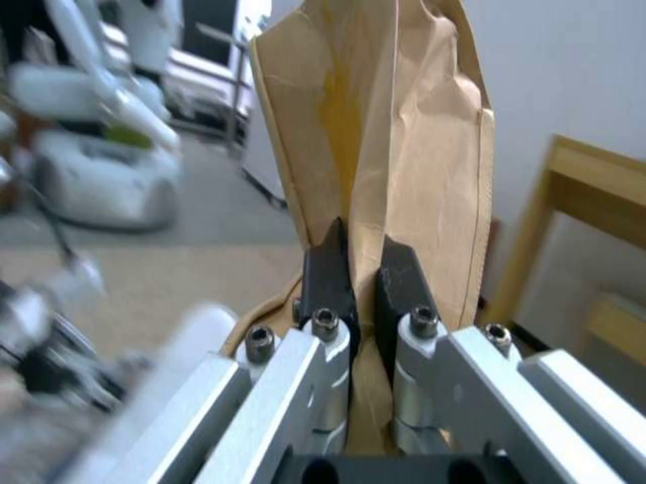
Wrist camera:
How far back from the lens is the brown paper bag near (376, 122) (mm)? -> 116 mm
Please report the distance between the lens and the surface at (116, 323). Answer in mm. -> 960 mm
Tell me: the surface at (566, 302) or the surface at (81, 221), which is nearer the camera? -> the surface at (81, 221)
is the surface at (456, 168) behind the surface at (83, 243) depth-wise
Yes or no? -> no
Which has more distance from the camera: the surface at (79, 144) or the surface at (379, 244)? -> the surface at (79, 144)
